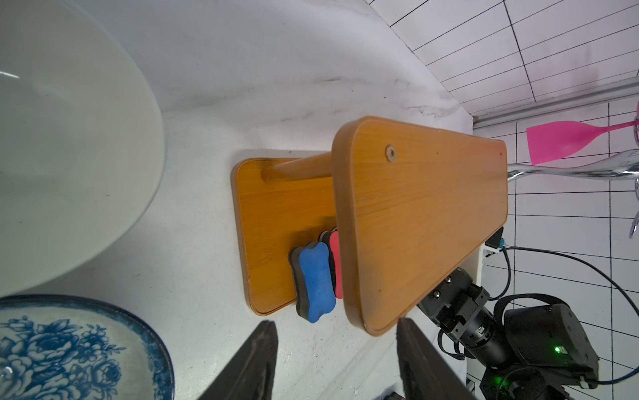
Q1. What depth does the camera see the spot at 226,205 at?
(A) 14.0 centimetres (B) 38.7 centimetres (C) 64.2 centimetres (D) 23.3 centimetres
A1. D

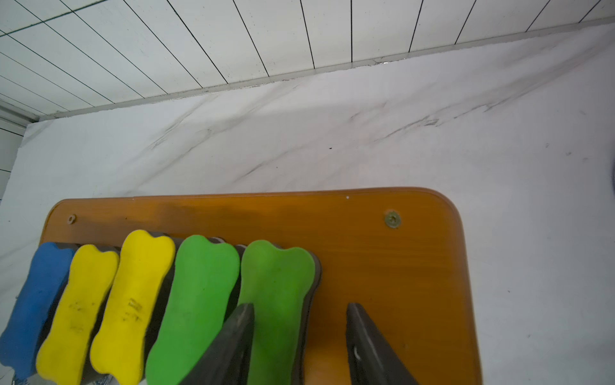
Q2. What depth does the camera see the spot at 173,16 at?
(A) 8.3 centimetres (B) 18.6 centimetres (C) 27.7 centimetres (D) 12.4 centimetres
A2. C

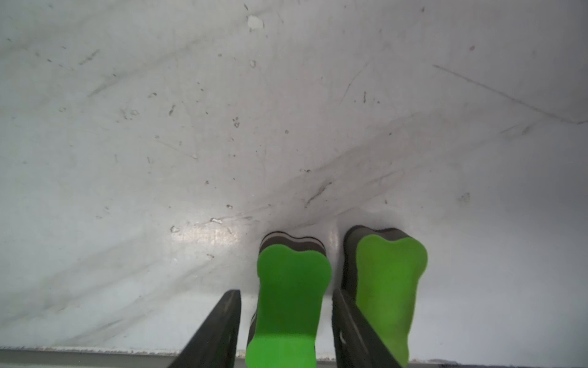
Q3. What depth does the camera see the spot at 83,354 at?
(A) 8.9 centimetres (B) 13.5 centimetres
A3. B

